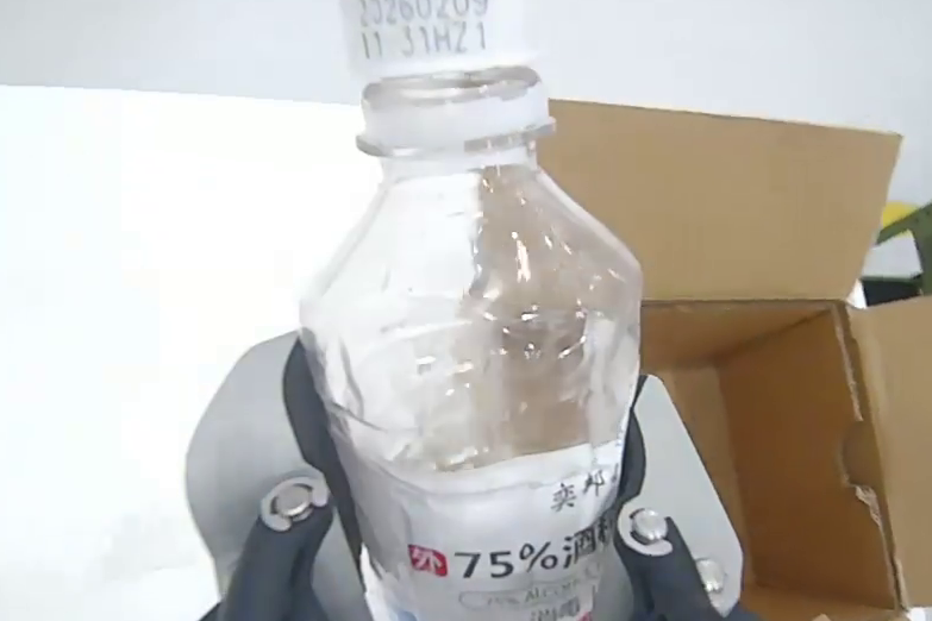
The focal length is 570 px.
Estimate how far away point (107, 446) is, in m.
0.44
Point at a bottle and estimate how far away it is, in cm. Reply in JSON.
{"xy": [473, 324], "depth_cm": 9.1}
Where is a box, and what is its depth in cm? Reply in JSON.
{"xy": [880, 455], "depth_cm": 39.0}
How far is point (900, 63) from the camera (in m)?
1.76
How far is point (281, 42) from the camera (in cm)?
122.8
